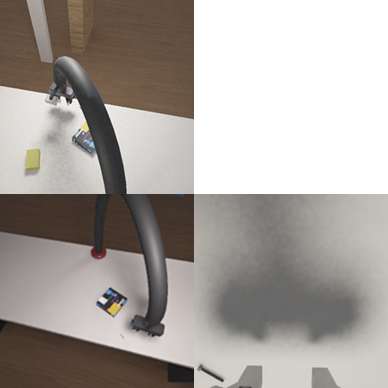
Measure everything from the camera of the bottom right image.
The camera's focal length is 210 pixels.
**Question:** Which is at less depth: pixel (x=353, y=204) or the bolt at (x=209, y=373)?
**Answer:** Pixel (x=353, y=204) sits closer.

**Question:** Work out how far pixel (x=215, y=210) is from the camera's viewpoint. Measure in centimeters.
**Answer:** About 15.0 cm.

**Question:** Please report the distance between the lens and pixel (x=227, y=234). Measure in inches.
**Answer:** Estimated at 6.0 in.

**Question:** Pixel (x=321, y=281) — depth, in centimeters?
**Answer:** About 16.1 cm.

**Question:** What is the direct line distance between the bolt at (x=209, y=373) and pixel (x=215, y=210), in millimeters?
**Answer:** That's roughly 131 mm.

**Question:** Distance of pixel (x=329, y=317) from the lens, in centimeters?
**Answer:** Roughly 16.7 cm from the viewpoint.

